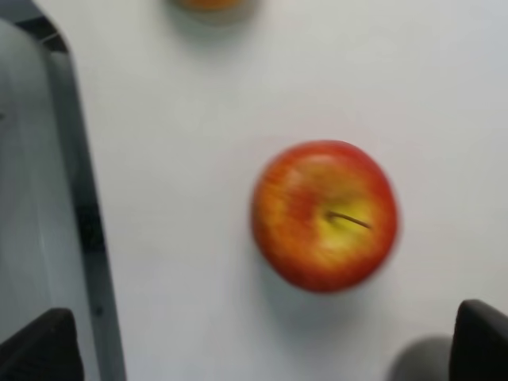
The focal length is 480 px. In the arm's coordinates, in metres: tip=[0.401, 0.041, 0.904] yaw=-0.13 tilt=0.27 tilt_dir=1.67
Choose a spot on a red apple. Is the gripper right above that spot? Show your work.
Red apple: pixel (325, 215)
Going straight down, the gripper lands at: (267, 222)
Offset right in the picture ~ 0.028 m
Offset up in the picture ~ 0.005 m
Picture right, in the arm's axes = (cos(yaw), sin(yaw)) = (cos(-0.13), sin(-0.13)) = (0.992, -0.130)
Picture up, in the arm's axes = (-sin(yaw), cos(yaw)) = (0.130, 0.992)
Move = offset right * picture right + offset up * picture up = 0.028 * (0.992, -0.130) + 0.005 * (0.130, 0.992) = (0.028, 0.001) m
Target = tip + move = (0.401, 0.041) + (0.028, 0.001) = (0.429, 0.042) m
Distance to move = sqrt(0.028**2 + 0.001**2) = 0.028 m
Lined up (within 0.02 m)? 0.028 >= 0.02, so no
